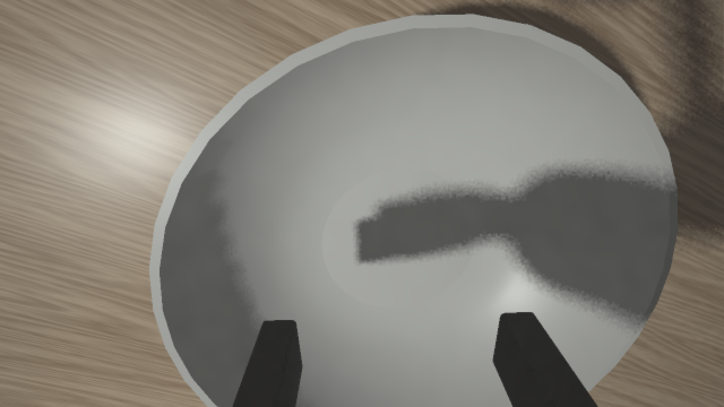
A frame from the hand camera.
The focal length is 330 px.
- I want to know how far the bowl seen at [415, 215] is from the camera.
- 6.3 in
- How far does the spot at pixel [151, 71] lie from the point of view of this shot?
- 5.1 in
- Estimate the distance that separates the spot at pixel [610, 252] and the bowl seen at [415, 215].
- 3.2 in
- Tell me the distance from the viewpoint to the spot at pixel [610, 252].
- 5.5 in
- Less than 15 in from the camera: is that where the spot at pixel [470, 187] is?
- Yes
- closer one? the spot at pixel [619, 179] / the spot at pixel [208, 135]
- The spot at pixel [208, 135]
